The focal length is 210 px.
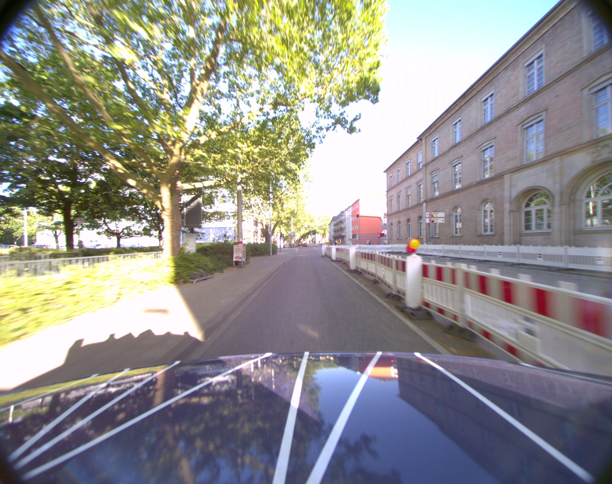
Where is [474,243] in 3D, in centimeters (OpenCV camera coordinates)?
(1363, -10, 1749)

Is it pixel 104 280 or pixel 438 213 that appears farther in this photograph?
pixel 438 213

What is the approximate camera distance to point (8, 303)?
3.24 metres

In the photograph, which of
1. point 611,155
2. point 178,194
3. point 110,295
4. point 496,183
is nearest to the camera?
point 110,295

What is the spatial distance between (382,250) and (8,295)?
1186 inches

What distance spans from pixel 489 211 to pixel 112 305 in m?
21.8

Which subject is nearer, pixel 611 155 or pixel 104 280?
pixel 104 280

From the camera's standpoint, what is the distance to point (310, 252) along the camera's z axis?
32693 millimetres

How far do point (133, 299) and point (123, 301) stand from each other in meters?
0.19

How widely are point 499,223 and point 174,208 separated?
65.2 feet

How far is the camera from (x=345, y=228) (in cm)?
7566

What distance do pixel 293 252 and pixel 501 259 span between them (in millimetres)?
24302

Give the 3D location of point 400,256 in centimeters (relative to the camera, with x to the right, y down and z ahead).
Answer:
(1047, 134, 2407)

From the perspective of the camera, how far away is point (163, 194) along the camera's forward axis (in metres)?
7.04

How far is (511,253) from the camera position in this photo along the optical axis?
12189 mm

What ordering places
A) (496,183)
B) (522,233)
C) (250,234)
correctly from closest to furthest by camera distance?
(522,233) → (496,183) → (250,234)

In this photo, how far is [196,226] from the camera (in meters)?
10.4

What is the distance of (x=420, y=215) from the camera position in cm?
2649

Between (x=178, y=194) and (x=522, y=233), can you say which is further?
(x=522, y=233)

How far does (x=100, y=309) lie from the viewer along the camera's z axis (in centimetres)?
435

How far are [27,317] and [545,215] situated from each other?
2082 centimetres

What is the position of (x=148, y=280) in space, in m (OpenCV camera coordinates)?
(-4.30, 0.98, 5.84)

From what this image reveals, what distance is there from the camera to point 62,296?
3858 millimetres
